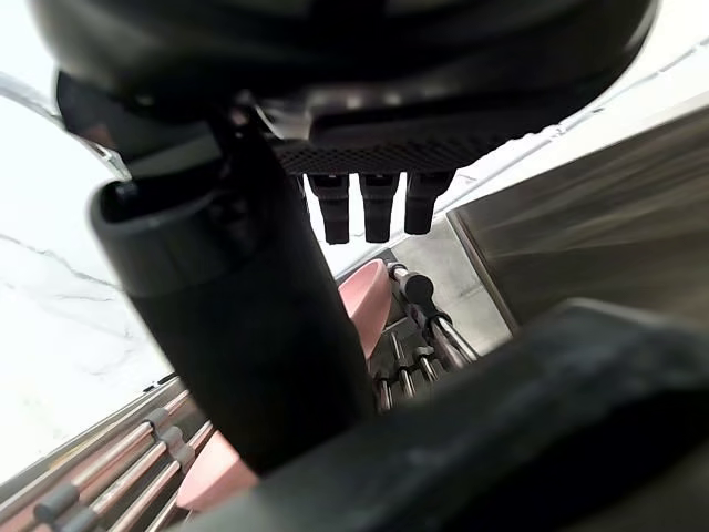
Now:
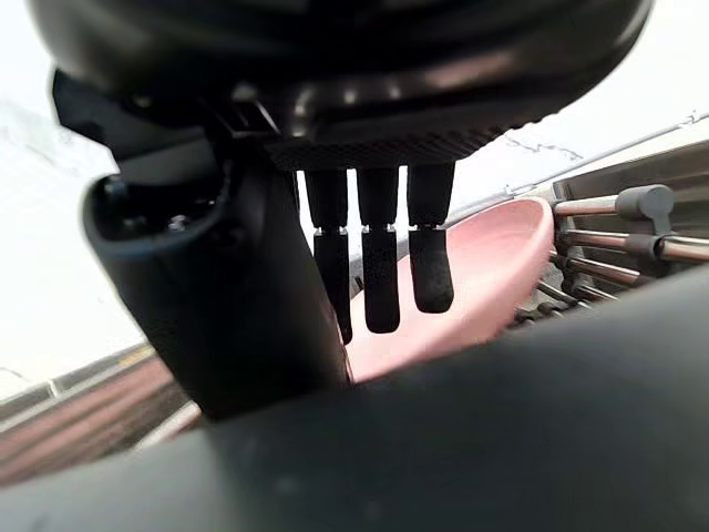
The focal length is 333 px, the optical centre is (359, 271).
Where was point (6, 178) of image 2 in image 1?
out of view
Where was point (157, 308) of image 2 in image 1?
on the gripper
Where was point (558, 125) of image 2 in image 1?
hidden
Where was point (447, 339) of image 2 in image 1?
hidden
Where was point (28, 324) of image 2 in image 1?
out of view
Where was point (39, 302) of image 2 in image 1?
out of view
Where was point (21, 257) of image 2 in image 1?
out of view
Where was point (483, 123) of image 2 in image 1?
on the gripper
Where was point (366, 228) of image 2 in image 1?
on the gripper
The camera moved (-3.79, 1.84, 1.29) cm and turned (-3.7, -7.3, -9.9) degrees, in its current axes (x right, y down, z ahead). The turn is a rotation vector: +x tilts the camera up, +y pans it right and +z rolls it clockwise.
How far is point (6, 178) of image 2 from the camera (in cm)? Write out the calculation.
In image 1: out of view, so can't triangulate
Estimated depth ≈ 55.7 cm
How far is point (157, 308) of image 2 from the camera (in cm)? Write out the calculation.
In image 1: it moves with the camera, so can't triangulate
Estimated depth ≈ 5.2 cm
